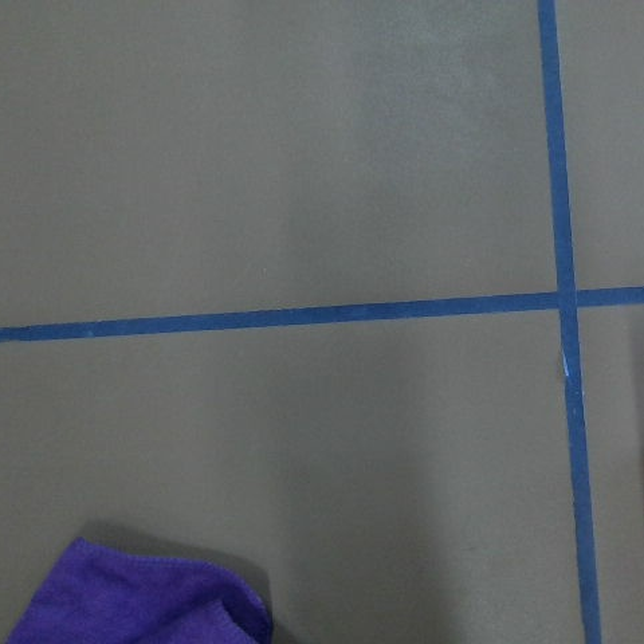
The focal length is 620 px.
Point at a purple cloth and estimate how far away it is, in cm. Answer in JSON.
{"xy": [102, 596], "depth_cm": 36.4}
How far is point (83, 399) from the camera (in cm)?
38.4
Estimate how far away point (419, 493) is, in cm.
36.1
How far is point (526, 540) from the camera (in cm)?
35.3
